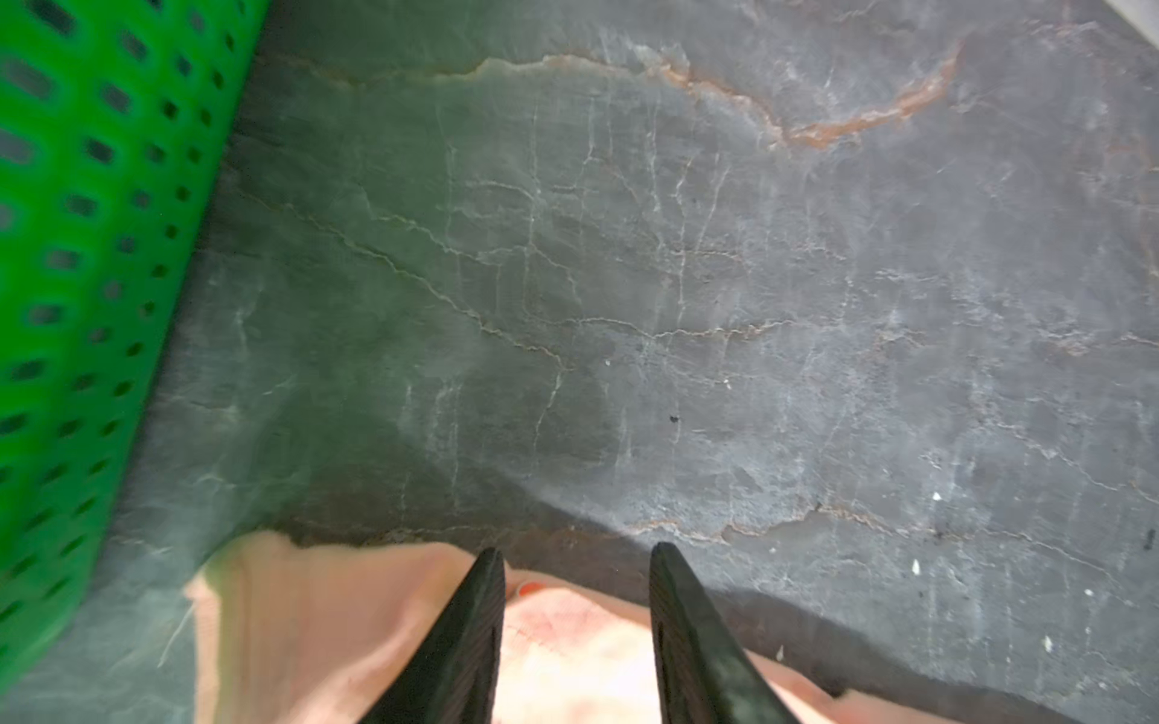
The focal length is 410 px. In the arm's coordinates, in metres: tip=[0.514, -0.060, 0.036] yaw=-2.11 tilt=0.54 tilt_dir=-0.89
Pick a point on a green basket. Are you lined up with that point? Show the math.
Green basket: at (122, 76)
Going straight down, the gripper lands at: (559, 539)
Gap right in the image ≈ -0.076 m
Gap up in the image ≈ 0.088 m
Image right, in the arm's axes = (cos(yaw), sin(yaw)) = (cos(-2.11), sin(-2.11)) = (-0.513, -0.858)
Image up, in the arm's axes = (-sin(yaw), cos(yaw)) = (0.858, -0.513)
Move = gap right * image right + gap up * image up = -0.076 * (-0.513, -0.858) + 0.088 * (0.858, -0.513) = (0.114, 0.020) m
New position = tip + move = (0.514, -0.060) + (0.114, 0.020) = (0.628, -0.040) m
Distance to move = sqrt(0.114^2 + 0.020^2) = 0.116 m
Lined up (within 0.02 m)? 0.116 >= 0.02, so no
